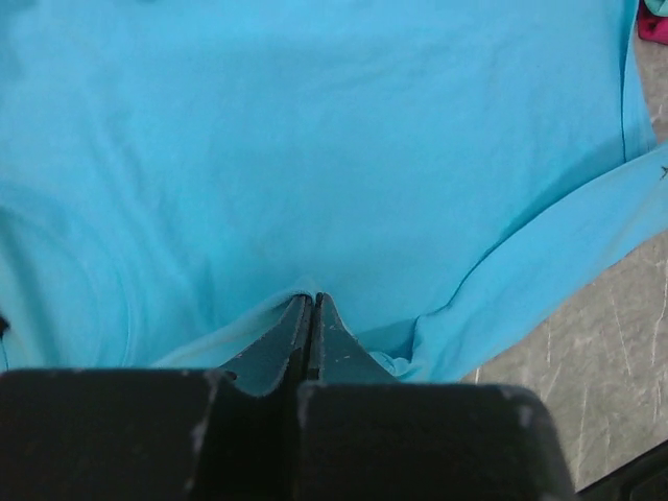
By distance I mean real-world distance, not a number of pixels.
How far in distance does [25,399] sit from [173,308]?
0.758 ft

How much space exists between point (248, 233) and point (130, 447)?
9.55 inches

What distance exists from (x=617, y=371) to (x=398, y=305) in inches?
9.82

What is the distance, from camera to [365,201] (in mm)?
298

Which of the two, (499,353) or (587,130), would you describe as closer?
(499,353)

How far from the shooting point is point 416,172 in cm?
31.4

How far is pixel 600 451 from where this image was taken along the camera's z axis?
14.79 inches

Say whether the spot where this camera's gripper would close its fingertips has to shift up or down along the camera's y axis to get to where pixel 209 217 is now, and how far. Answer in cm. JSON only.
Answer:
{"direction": "up", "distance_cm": 4.0}

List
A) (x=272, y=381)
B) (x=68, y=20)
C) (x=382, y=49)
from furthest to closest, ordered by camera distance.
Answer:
(x=382, y=49)
(x=68, y=20)
(x=272, y=381)

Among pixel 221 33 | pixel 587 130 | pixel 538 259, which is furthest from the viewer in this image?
pixel 587 130

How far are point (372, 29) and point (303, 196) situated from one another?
140 mm

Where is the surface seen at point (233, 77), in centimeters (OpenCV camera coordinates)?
(-6.5, -11.5, 26.7)

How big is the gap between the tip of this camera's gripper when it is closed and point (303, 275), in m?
0.130

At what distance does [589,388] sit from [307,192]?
0.317 meters

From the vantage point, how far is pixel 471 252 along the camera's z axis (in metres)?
0.329

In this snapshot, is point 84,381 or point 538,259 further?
point 538,259

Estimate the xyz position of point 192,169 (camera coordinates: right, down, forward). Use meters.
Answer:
(-0.088, -0.053, 0.257)

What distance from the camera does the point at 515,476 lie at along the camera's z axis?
2.9cm

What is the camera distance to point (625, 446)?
387 millimetres

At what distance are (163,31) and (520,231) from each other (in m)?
0.299

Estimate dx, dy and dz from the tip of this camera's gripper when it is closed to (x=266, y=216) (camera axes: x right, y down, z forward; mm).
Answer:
(-38, -42, 123)

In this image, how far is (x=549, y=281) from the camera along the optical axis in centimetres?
33.8

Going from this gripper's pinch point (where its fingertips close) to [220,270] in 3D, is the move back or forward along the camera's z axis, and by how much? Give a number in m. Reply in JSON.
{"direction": "forward", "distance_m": 0.112}

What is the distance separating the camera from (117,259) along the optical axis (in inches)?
9.50

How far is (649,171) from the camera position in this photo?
0.363 meters

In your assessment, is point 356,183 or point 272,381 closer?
point 272,381

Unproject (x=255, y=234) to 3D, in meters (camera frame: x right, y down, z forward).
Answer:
(-0.051, -0.012, 0.269)
